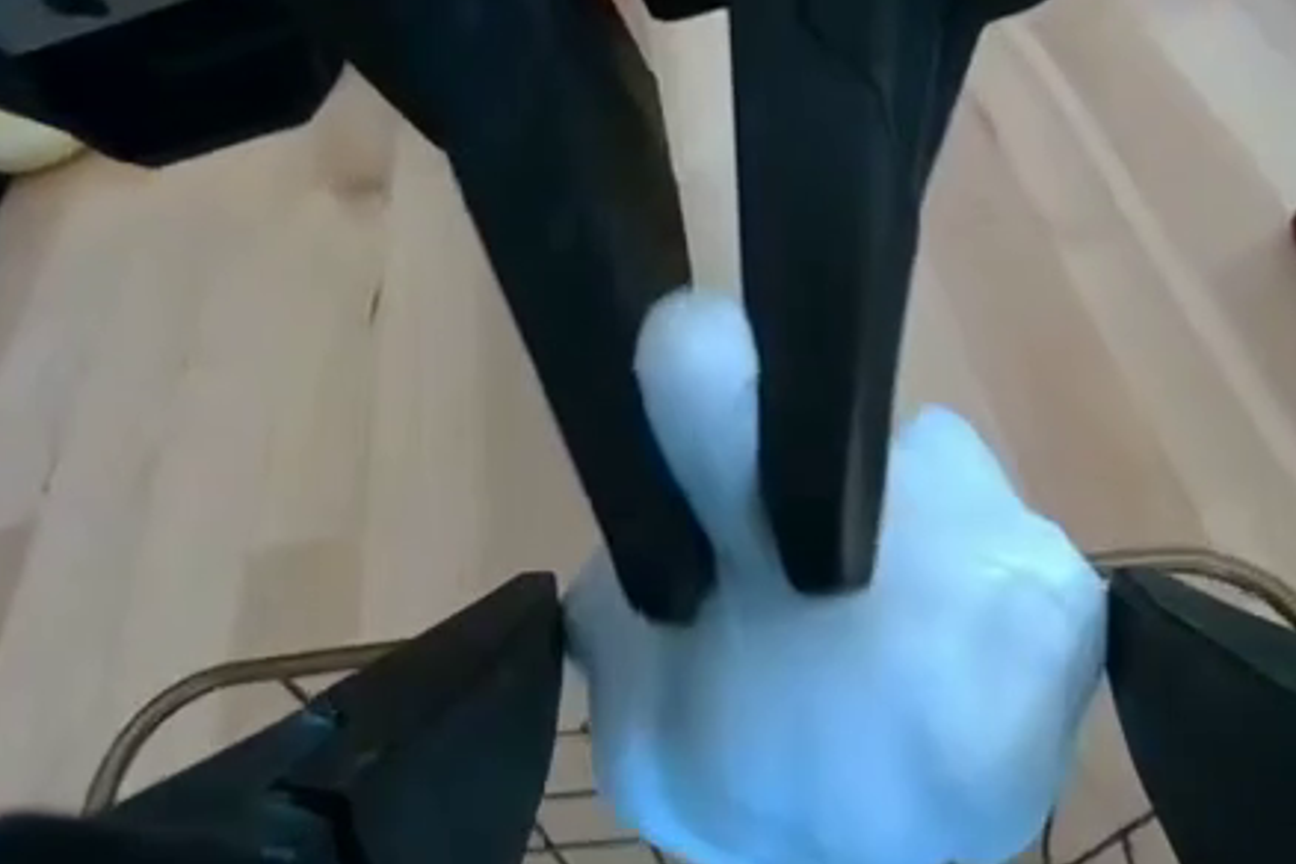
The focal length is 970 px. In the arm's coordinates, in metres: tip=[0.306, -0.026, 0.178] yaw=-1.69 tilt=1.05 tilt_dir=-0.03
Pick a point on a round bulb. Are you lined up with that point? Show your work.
Round bulb: pixel (942, 611)
Going straight down, the gripper lands at: (824, 620)
Gap right in the picture ≈ 0.011 m
Gap up in the picture ≈ -0.011 m
Picture right, in the arm's axes = (cos(yaw), sin(yaw)) = (cos(-1.69), sin(-1.69)) = (-0.119, -0.993)
Picture up, in the arm's axes = (-sin(yaw), cos(yaw)) = (0.993, -0.119)
Move = gap right × picture right + gap up × picture up = 0.011 × (-0.119, -0.993) + (-0.011) × (0.993, -0.119) = (-0.012, -0.010) m
Target = tip + move = (0.306, -0.026) + (-0.012, -0.010) = (0.294, -0.036) m
Distance to move = √((-0.012)² + (-0.010)²) = 0.016 m
Lined up (within 0.02 m)? 0.016 < 0.02, so yes
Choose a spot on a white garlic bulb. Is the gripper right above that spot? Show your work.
White garlic bulb: pixel (853, 673)
Going straight down, the gripper lands at: (824, 620)
Gap right in the picture ≈ 0.003 m
Gap up in the picture ≈ -0.016 m
Picture right, in the arm's axes = (cos(yaw), sin(yaw)) = (cos(-1.69), sin(-1.69)) = (-0.119, -0.993)
Picture up, in the arm's axes = (-sin(yaw), cos(yaw)) = (0.993, -0.119)
Move = gap right × picture right + gap up × picture up = 0.003 × (-0.119, -0.993) + (-0.016) × (0.993, -0.119) = (-0.016, -0.001) m
Target = tip + move = (0.306, -0.026) + (-0.016, -0.001) = (0.290, -0.027) m
Distance to move = √((-0.016)² + (-0.001)²) = 0.016 m
Lined up (within 0.02 m)? 0.016 < 0.02, so yes
